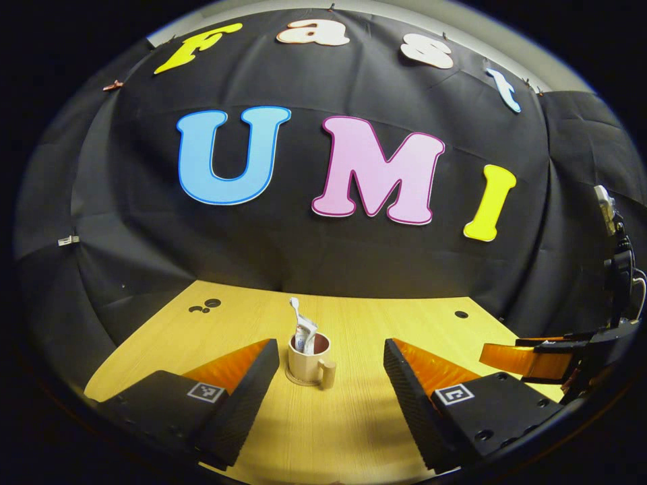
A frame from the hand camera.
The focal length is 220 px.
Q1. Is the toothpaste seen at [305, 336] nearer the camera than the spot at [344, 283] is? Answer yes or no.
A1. Yes

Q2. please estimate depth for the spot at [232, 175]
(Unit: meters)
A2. About 0.515 m

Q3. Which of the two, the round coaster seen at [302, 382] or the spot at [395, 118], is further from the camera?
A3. The spot at [395, 118]

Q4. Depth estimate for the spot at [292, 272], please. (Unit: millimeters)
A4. About 637 mm

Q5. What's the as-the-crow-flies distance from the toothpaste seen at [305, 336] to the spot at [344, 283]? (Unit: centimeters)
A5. About 34.3 cm

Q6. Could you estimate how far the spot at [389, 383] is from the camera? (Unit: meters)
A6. About 0.335 m

